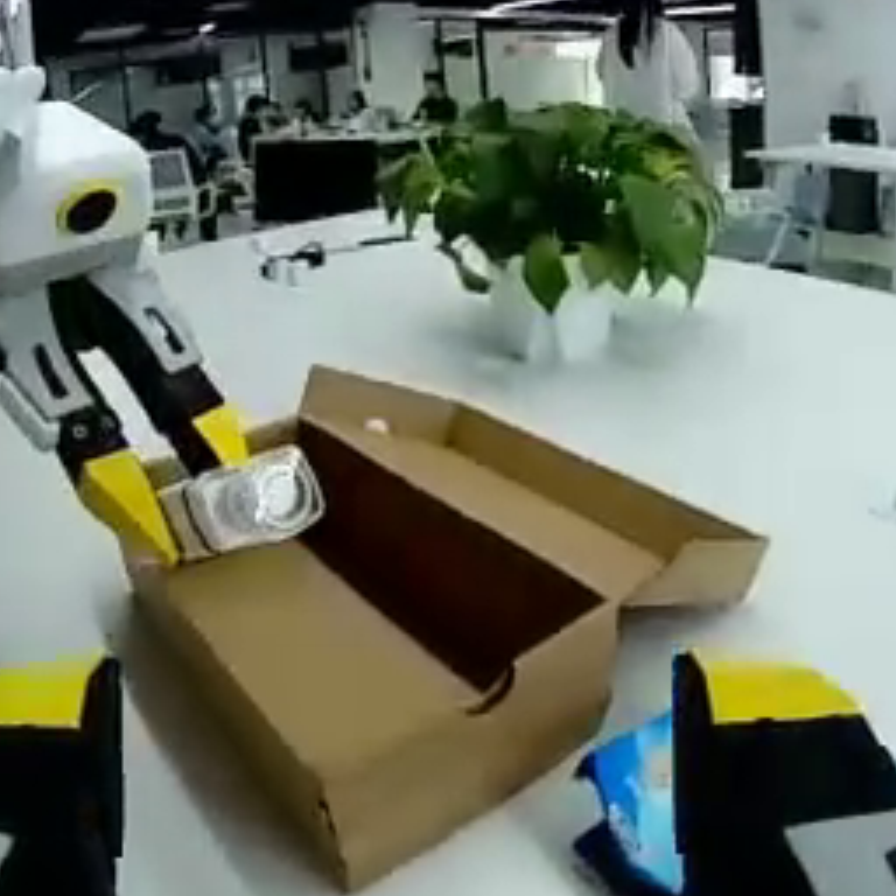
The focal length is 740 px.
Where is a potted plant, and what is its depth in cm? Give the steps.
Position in the image: (568, 204)
Edge pixels: (488, 102), (620, 295)
Size in the image = sqrt((620 - 488)**2 + (295 - 102)**2) = 234 px
Actual size ~ 24.6 cm
Depth = focal length * actual size / size in the image = 740 * 24.6 / 234 = 77.8 cm
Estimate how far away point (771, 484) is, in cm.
52.1
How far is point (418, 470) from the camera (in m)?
0.511
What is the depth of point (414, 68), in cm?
586.9
